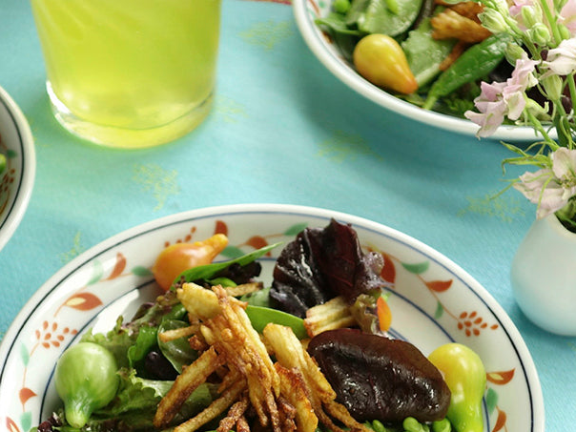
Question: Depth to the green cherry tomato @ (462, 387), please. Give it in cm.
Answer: 45.0

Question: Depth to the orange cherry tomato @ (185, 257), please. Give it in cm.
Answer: 48.2

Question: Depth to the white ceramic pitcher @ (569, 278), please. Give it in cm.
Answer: 48.2

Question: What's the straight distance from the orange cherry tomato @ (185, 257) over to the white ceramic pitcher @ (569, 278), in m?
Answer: 0.159

